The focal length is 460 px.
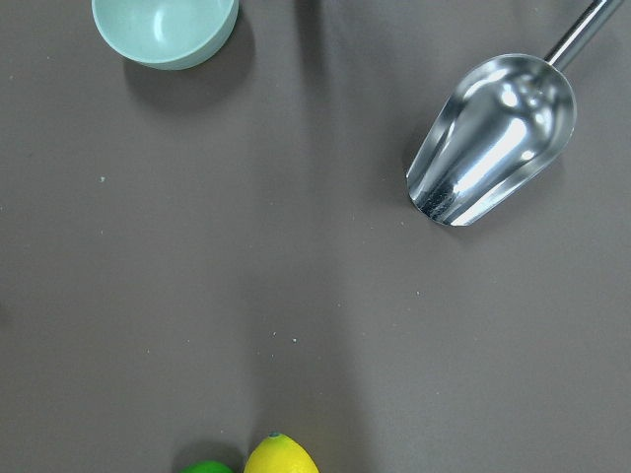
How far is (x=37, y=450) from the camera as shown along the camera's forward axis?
1.443ft

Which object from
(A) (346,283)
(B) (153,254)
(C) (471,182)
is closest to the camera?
(C) (471,182)

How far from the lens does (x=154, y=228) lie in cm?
44.1

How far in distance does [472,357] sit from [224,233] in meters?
0.248

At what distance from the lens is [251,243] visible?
0.426 meters

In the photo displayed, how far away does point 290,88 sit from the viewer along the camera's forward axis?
43.3 centimetres

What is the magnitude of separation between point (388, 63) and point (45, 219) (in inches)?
14.57

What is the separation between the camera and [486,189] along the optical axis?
0.377 metres

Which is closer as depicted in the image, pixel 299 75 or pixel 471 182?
pixel 471 182

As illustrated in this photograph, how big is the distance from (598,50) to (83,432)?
0.586 meters

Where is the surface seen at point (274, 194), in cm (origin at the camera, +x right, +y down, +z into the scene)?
(-3.9, -3.8, 42.6)

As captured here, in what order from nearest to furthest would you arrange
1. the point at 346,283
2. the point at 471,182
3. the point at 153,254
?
the point at 471,182 → the point at 346,283 → the point at 153,254

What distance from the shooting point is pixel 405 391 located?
39.6cm

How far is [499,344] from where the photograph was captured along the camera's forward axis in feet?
1.272

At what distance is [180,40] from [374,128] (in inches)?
8.17

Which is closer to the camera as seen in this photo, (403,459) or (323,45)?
(403,459)

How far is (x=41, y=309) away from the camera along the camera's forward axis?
1.479 feet

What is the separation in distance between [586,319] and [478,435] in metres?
0.132

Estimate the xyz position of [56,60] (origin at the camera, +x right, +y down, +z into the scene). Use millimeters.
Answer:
(-270, -181, 472)

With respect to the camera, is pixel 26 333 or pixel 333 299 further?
pixel 26 333

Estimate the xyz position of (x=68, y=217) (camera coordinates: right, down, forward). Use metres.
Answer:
(-0.248, -0.018, 0.455)

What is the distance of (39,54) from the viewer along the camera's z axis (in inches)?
18.71

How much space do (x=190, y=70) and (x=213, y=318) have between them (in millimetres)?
243
